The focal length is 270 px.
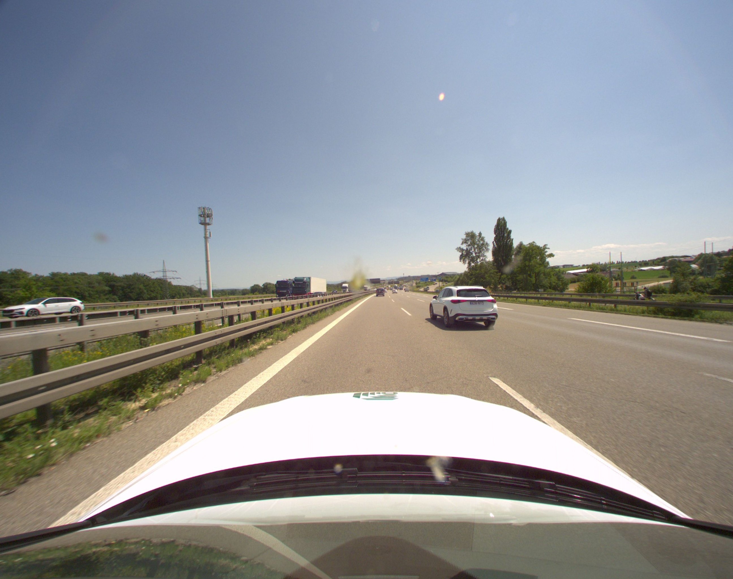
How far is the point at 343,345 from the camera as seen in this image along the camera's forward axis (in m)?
7.57

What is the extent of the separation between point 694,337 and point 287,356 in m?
11.4

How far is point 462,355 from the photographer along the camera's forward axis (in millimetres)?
6273

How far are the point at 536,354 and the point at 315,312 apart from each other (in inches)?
496

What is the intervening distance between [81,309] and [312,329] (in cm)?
2577

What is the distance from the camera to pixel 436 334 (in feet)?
29.8

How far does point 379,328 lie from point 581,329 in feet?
23.5

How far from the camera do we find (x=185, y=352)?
4.81m

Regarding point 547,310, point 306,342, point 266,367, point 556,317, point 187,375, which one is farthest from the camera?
point 547,310

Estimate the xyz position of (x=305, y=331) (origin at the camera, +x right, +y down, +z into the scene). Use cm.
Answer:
(-247, 160, 1024)

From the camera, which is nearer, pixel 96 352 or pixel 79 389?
pixel 79 389

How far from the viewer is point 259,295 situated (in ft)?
235

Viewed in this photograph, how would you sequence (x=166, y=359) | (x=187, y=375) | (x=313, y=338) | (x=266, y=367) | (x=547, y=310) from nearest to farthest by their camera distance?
(x=166, y=359) < (x=187, y=375) < (x=266, y=367) < (x=313, y=338) < (x=547, y=310)

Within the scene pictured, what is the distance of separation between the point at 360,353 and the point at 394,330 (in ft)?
12.3

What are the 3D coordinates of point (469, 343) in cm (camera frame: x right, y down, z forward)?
(267, 149, 744)

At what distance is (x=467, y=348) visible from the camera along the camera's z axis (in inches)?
270

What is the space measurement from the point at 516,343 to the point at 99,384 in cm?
829

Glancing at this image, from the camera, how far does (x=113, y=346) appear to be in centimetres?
629

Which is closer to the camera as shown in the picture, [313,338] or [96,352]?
[96,352]

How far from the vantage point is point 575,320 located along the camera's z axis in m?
12.5

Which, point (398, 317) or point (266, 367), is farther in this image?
point (398, 317)

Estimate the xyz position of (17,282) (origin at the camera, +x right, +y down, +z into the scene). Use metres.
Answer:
(-48.40, -0.71, 37.48)

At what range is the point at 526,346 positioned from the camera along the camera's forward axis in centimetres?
704
